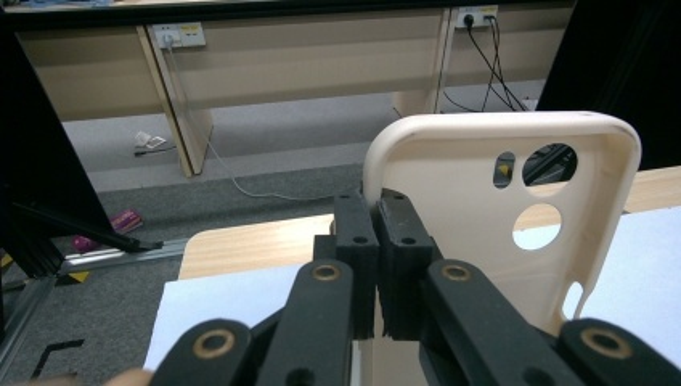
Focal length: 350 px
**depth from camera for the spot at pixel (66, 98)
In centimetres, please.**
The spot at pixel (66, 98) sits about 142 centimetres away.

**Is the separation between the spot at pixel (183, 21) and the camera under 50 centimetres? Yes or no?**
no

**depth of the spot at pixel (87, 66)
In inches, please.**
It's about 54 inches away.

